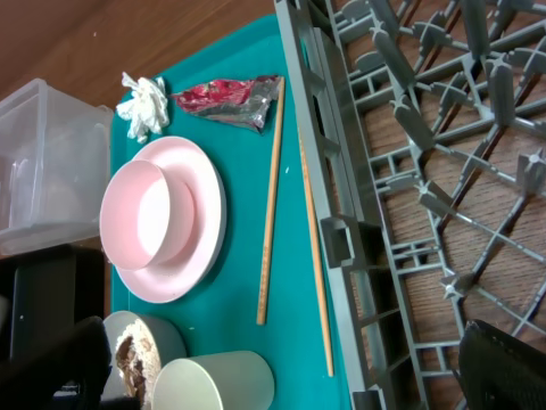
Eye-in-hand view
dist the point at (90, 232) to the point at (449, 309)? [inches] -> 17.8 inches.
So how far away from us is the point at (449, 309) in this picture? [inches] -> 10.1 inches.
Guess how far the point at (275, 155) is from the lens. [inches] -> 14.1 inches.
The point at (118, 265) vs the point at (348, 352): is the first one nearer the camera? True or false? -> False.
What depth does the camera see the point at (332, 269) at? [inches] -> 8.2 inches.
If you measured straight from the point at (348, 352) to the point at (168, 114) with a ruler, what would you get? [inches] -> 14.5 inches.
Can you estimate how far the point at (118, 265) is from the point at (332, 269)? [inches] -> 10.7 inches.
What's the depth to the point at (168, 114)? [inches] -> 18.2 inches.
